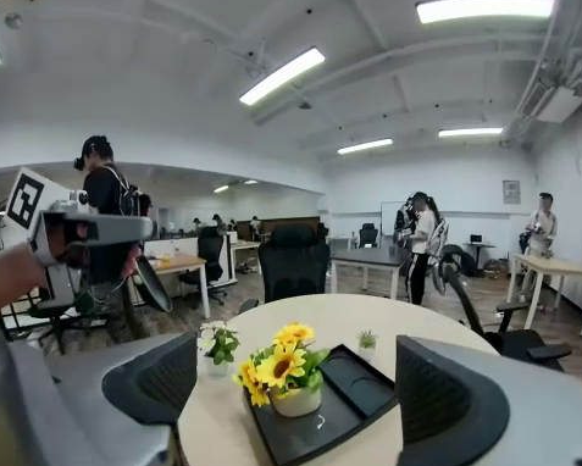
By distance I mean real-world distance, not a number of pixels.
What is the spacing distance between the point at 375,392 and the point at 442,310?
105.91 inches

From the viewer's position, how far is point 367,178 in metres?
5.178

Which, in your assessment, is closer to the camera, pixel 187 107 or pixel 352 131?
pixel 187 107

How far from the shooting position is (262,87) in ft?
6.428

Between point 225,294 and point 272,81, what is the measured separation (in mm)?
3272

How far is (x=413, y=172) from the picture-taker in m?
4.325

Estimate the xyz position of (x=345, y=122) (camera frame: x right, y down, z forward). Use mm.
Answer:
(1271, -2588, 3915)

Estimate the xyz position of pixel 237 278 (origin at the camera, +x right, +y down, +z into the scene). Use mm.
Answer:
(-1222, 1033, 4013)

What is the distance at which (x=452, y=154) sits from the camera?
361.2cm

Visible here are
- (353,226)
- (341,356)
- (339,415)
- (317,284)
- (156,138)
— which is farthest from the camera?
(353,226)

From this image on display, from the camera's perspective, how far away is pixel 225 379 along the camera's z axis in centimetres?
38.7

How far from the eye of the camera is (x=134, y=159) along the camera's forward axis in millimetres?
2230

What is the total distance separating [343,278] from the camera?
3.800 metres

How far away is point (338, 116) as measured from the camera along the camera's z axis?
3.724m

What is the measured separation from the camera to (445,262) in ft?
2.701

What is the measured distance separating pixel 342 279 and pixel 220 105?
437.8cm

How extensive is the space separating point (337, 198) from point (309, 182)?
1143 millimetres

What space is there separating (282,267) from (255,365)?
99.3 centimetres

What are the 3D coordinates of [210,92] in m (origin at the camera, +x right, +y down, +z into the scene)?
(-1.440, -2.578, 2.777)

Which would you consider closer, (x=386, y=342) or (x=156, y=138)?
(x=386, y=342)

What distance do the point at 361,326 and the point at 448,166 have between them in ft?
17.043

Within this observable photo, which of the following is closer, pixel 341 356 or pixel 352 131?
pixel 341 356

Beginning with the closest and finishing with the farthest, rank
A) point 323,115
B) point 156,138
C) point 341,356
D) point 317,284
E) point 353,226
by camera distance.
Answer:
1. point 341,356
2. point 317,284
3. point 156,138
4. point 323,115
5. point 353,226
